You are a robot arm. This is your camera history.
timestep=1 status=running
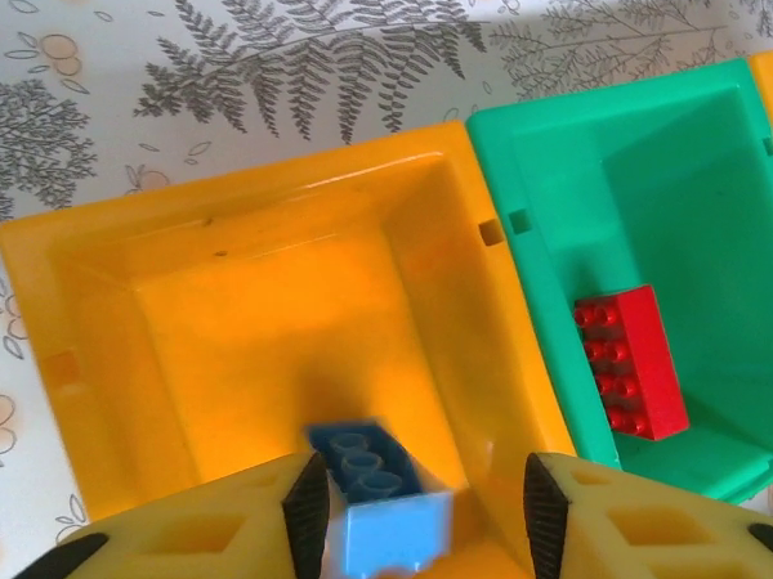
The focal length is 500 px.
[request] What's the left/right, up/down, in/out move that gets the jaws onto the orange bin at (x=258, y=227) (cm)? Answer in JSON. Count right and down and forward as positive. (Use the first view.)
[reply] {"right_cm": -5.2, "down_cm": -2.2, "forward_cm": 8.0}
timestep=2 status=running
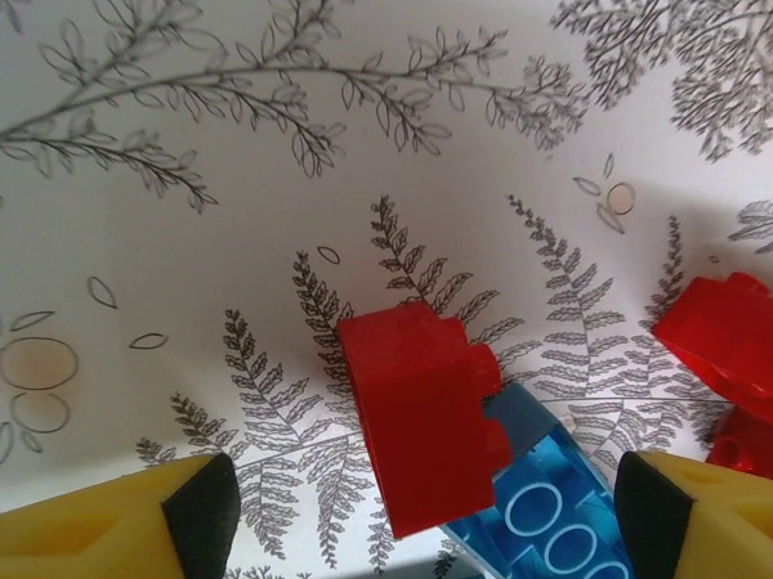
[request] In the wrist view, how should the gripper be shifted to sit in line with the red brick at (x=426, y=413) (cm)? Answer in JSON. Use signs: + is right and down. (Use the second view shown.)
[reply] {"right_cm": 0.0, "down_cm": -1.9}
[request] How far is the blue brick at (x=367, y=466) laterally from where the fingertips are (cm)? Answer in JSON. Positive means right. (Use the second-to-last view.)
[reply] {"right_cm": -1.7}
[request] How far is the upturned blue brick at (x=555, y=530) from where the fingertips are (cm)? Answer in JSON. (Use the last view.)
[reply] {"result_cm": 3.8}
